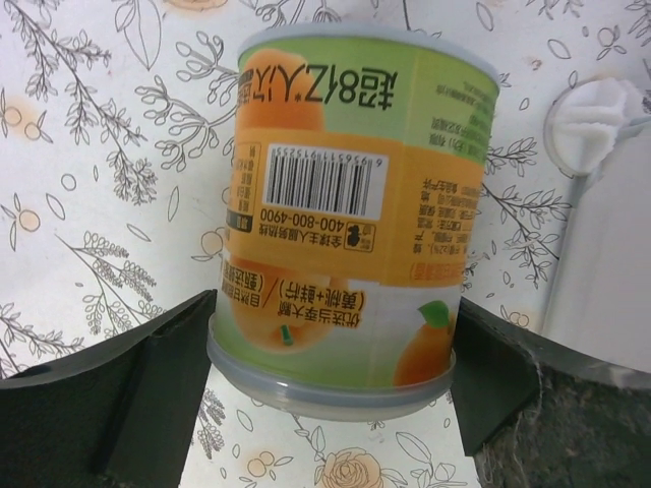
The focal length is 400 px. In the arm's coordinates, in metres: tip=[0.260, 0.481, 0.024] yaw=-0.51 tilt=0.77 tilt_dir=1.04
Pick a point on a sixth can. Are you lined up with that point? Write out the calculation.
Sixth can: pixel (351, 203)
Where the gripper would land, going straight down: (327, 298)
Gap right in the image ≈ 0.005 m
Gap up in the image ≈ 0.034 m
Image right, in the arm's axes = (cos(yaw), sin(yaw)) = (cos(-0.51), sin(-0.51)) = (0.873, -0.488)
Image up, in the arm's axes = (-sin(yaw), cos(yaw)) = (0.488, 0.873)
Move = gap right * image right + gap up * image up = 0.005 * (0.873, -0.488) + 0.034 * (0.488, 0.873) = (0.021, 0.027) m
Target = tip + move = (0.260, 0.481) + (0.021, 0.027) = (0.281, 0.508) m
Length of the move = sqrt(0.021^2 + 0.027^2) = 0.034 m
Lined up (within 0.02 m)? 0.034 >= 0.02, so no
